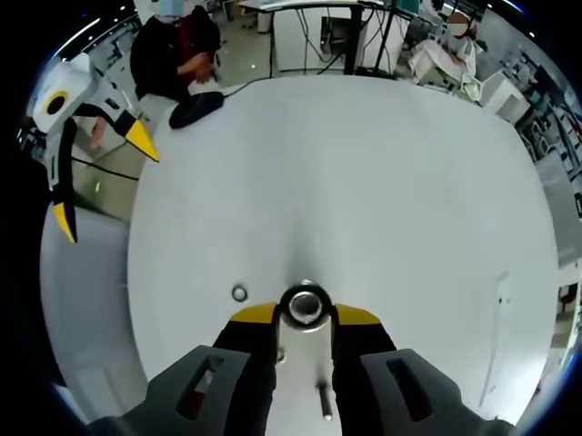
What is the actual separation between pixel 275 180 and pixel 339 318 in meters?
0.180

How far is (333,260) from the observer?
20.0cm

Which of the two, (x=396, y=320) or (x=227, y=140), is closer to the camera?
(x=396, y=320)

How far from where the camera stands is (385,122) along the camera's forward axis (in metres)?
0.258

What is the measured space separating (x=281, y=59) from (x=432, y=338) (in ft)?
7.013

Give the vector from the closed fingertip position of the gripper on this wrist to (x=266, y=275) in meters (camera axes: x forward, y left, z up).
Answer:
(0.071, 0.036, 0.005)

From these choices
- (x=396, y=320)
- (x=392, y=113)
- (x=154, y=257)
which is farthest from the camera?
(x=392, y=113)

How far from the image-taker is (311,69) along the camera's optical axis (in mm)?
1514

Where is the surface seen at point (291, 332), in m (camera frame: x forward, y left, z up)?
(0.178, 0.006, -0.116)

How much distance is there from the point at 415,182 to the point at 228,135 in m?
0.276

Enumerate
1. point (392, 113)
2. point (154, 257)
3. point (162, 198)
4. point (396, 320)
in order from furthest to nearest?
1. point (392, 113)
2. point (162, 198)
3. point (154, 257)
4. point (396, 320)

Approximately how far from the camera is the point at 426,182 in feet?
0.738

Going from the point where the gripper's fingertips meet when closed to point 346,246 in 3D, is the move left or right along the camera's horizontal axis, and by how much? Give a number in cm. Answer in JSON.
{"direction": "right", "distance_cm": 4.9}

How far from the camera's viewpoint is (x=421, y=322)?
17.1 centimetres

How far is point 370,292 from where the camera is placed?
18.7cm

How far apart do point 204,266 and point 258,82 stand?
1.117 ft

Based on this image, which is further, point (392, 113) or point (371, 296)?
point (392, 113)

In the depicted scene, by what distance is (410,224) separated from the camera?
208 mm

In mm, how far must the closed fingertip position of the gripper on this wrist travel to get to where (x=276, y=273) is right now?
76

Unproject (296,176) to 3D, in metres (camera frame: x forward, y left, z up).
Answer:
(0.230, 0.002, 0.055)

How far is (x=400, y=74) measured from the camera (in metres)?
1.289

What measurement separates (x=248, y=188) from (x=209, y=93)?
0.697 feet

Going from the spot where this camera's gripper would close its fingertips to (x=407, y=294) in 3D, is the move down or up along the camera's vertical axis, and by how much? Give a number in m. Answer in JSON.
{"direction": "down", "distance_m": 0.021}

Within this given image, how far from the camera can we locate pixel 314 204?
0.219 m

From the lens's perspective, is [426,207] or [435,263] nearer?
[435,263]

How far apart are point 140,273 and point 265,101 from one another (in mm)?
334

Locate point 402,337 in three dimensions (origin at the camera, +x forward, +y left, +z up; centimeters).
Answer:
(16.8, -12.1, -13.2)
